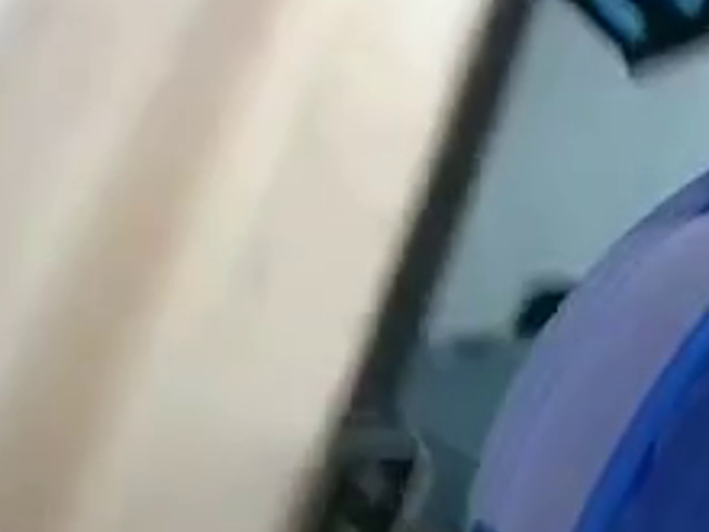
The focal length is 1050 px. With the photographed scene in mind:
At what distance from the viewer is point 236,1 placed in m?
0.330

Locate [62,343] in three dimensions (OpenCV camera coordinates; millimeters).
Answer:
(-77, 21, 278)

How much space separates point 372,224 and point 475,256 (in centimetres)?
5.6

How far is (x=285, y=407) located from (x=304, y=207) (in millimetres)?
63

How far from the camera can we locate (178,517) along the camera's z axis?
0.943 ft

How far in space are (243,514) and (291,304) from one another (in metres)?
0.065

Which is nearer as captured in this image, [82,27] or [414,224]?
[82,27]

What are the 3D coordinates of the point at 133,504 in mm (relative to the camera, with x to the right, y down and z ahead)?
(-60, 65, 281)

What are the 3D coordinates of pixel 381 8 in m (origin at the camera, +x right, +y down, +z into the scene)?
(0.010, -0.086, 0.362)

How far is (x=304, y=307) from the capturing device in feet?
1.064

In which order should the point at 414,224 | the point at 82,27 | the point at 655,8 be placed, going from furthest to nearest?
the point at 655,8, the point at 414,224, the point at 82,27

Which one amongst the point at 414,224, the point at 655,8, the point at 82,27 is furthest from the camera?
the point at 655,8

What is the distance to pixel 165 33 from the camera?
1.030 feet

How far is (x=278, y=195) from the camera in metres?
0.326

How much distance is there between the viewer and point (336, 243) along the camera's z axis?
335 millimetres

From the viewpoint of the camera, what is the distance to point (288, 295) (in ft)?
1.054

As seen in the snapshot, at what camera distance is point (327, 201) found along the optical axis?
336mm

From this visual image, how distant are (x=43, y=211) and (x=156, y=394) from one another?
0.058 m

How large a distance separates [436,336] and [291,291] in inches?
2.46

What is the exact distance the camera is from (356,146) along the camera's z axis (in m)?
0.346

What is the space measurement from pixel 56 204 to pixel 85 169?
0.045ft

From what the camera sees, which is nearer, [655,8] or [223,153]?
[223,153]

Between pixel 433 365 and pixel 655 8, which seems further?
pixel 655 8
